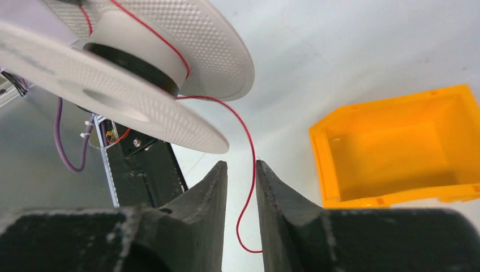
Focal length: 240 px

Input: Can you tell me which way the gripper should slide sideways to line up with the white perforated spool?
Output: left
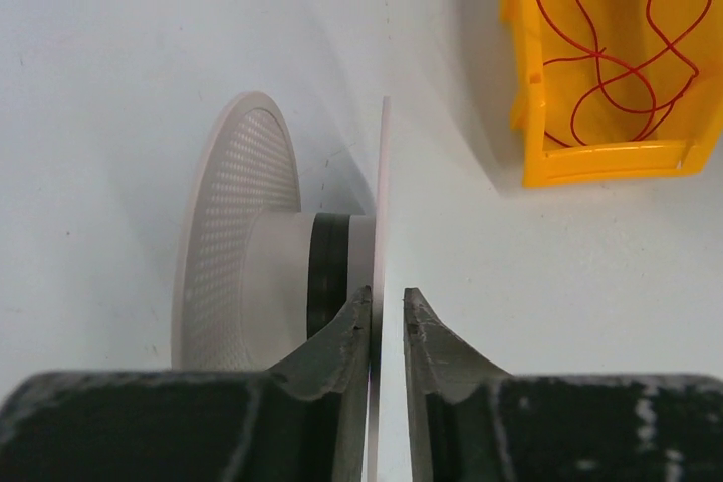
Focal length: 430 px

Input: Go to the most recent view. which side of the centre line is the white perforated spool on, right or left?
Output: left
